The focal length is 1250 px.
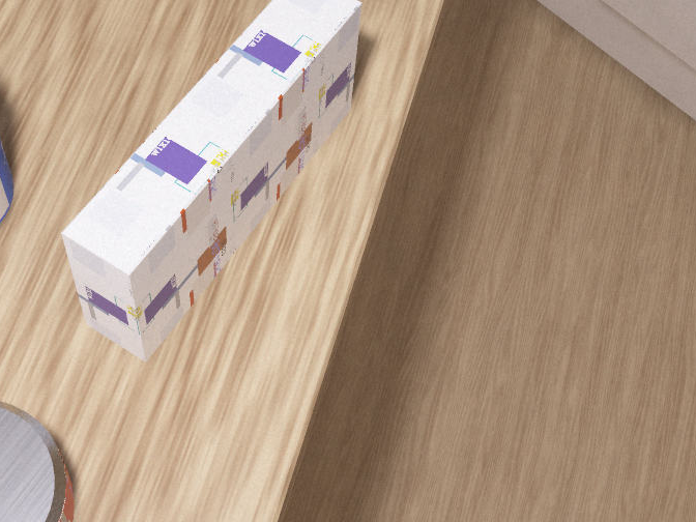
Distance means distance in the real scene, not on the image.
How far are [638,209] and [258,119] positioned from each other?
104.8cm

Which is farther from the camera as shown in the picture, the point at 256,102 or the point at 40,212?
the point at 40,212

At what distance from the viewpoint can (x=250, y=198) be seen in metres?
0.590

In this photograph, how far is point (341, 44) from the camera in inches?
23.19

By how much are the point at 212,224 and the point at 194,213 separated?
28mm

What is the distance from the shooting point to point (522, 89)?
5.237ft

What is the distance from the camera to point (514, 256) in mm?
1476

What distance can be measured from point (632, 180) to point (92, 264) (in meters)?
1.119

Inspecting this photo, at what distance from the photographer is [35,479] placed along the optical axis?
517mm

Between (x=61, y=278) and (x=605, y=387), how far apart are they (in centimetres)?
91.6

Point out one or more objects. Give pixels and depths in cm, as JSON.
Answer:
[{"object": "box", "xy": [212, 171], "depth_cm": 53.3}]

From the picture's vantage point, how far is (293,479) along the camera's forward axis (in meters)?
0.577

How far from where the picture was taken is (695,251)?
4.906 ft

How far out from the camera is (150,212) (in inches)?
20.52

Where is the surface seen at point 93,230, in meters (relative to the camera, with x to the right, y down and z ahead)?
(-0.104, -0.013, 0.516)

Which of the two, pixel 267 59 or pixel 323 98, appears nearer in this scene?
pixel 267 59

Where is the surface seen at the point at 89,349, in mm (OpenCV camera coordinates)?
(-120, 41, 584)
